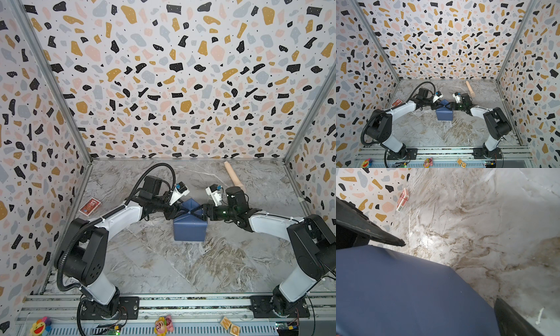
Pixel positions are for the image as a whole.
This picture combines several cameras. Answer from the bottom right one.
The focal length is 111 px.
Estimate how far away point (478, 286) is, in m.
0.175
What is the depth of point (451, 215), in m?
0.260
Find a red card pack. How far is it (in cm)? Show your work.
Pixel: (402, 200)
Edge pixels: (397, 210), (408, 190)
Size in the image = √((408 - 397)² + (210 - 190)²) = 23 px
True size ≈ 10.0 cm
Depth = focal length · true size / size in the image = 111 · 10.0 / 23 = 48.3 cm
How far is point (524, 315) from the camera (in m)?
0.128
